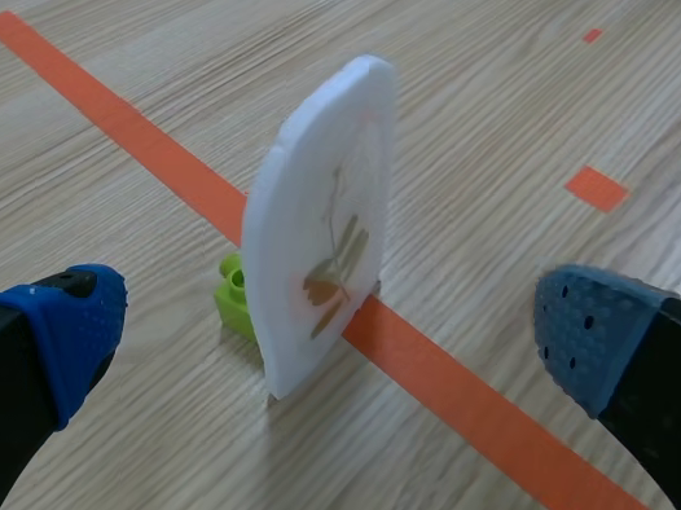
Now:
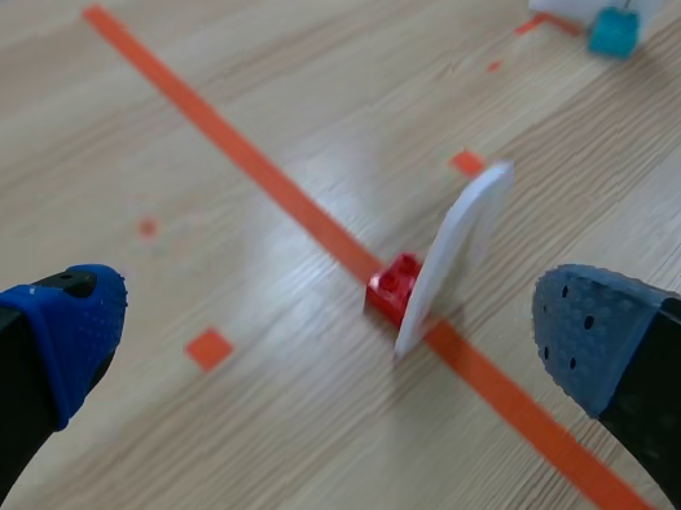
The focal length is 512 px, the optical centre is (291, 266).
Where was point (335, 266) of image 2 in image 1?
[412, 404]
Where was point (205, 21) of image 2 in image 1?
[159, 16]
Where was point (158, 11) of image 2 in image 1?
[93, 10]
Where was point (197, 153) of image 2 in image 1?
[147, 210]
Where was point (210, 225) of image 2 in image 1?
[171, 342]
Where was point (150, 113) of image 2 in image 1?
[74, 152]
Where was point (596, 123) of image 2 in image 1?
out of view
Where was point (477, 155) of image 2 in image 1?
[606, 174]
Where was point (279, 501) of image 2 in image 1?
out of view
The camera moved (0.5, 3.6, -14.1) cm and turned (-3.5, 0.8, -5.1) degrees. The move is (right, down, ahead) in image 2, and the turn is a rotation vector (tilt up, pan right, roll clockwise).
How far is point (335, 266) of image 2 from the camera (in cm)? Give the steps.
Same point in image 1: (412, 404)
Lens distortion: small
Without the rotation = (412, 404) rotated by (3.5, -0.8, 5.1) degrees = (392, 380)
Parallax in y = 380 - 266 = 114 px
Pixels from centre = 380 - 266 = 114 px
Depth = (focal length * move down - pixels from centre * move ahead) / parallax = (512 * 3.6 - 114 * (-14.1)) / 114 = (1843.2 - (-1607.4)) / 114 = 3450.6 / 114 = 30.3 cm
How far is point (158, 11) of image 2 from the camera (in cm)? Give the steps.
Same point in image 1: (93, 10)
Lens distortion: small
Without the rotation = (93, 10) rotated by (3.5, -0.8, 5.1) degrees = (104, -50)
Parallax in y = -50 - 11 = -61 px
Pixels from centre = -50 - 266 = -316 px
Depth = (focal length * move down - pixels from centre * move ahead) / parallax = (512 * 3.6 - (-316) * (-14.1)) / (-61) = (1843.2 - 4455.6) / (-61) = -2612.4 / (-61) = 42.8 cm
